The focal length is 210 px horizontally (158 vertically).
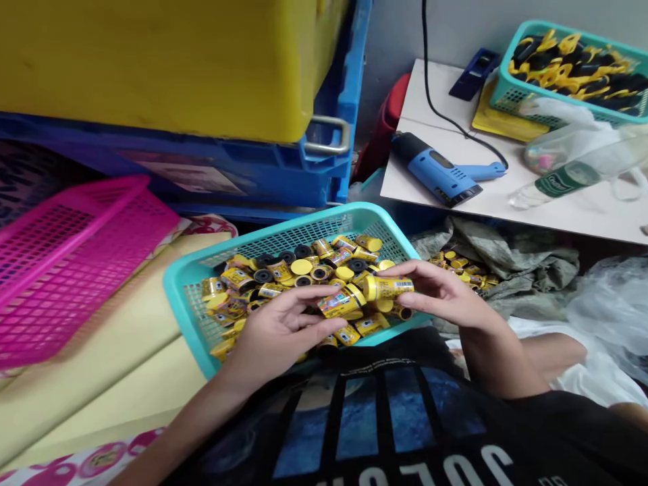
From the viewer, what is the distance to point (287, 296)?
0.199 meters

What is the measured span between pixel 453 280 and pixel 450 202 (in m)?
0.274

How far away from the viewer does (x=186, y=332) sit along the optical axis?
314 millimetres

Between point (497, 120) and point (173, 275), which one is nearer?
point (173, 275)

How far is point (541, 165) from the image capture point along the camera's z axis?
1.414 ft

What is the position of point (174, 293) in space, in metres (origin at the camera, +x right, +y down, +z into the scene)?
(-0.210, 0.095, 0.330)

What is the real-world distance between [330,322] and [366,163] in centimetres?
74.8

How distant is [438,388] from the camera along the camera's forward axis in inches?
6.36

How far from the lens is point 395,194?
435 millimetres

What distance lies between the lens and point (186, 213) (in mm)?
432

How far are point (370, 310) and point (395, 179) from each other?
356mm

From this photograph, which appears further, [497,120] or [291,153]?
[497,120]

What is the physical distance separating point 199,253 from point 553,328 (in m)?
0.850

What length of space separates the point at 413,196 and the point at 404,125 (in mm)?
266

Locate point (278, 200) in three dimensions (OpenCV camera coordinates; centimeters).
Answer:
(-8.4, -10.5, 41.7)

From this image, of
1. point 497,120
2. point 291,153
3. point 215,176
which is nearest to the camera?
point 291,153

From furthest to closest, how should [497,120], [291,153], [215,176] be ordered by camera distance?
[497,120]
[215,176]
[291,153]

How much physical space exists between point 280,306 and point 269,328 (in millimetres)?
24

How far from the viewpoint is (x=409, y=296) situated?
0.603 feet

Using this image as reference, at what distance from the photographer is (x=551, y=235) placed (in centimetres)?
71.5

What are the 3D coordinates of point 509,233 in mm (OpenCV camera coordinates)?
(655, -46, 670)

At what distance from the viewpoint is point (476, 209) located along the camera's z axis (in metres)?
0.424
